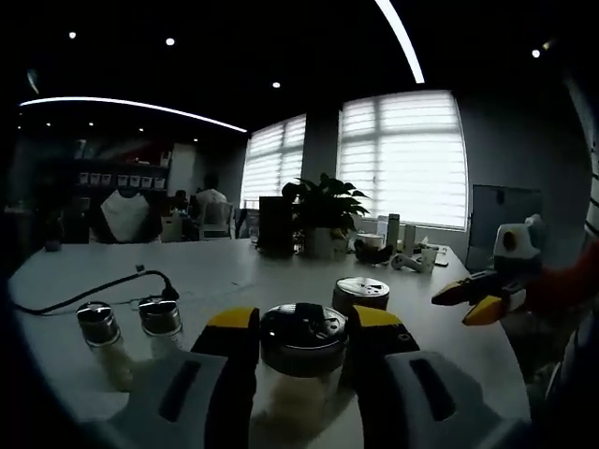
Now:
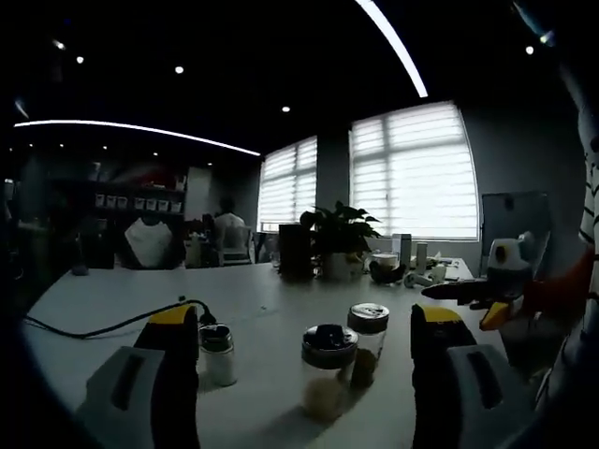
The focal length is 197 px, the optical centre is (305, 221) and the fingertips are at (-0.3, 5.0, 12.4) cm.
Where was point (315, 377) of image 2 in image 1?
[286, 378]
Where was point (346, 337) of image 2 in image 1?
[331, 322]
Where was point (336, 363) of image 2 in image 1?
[313, 368]
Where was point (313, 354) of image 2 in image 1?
[279, 352]
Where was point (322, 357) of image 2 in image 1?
[292, 358]
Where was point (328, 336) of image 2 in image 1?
[303, 321]
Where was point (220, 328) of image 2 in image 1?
[166, 304]
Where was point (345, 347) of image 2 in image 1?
[327, 344]
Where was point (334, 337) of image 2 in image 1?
[311, 323]
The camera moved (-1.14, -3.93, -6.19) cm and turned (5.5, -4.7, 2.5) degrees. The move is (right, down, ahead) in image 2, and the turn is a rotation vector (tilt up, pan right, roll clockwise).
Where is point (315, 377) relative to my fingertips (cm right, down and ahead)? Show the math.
Same point in image 1: (286, 378)
Lens distortion: too large to triangulate
Depth by eye ≈ 14.1 cm
Right of the camera ≈ 1.0 cm
Down from the camera ≈ 14.5 cm
Offset = (right, down, depth) - fingertips = (1.0, 14.5, 14.1) - (-0.3, 5.0, 12.4) = (1.3, 9.5, 1.7) cm
Between the fingers? no
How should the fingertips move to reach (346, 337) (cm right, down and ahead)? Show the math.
Same point in image 1: (331, 322)
Lens distortion: too large to triangulate
Depth by eye ≈ 16.2 cm
Right of the camera ≈ 3.9 cm
Down from the camera ≈ 11.0 cm
Offset = (right, down, depth) - fingertips = (3.9, 11.0, 16.2) - (-0.3, 5.0, 12.4) = (4.2, 6.0, 3.8) cm
Between the fingers? no
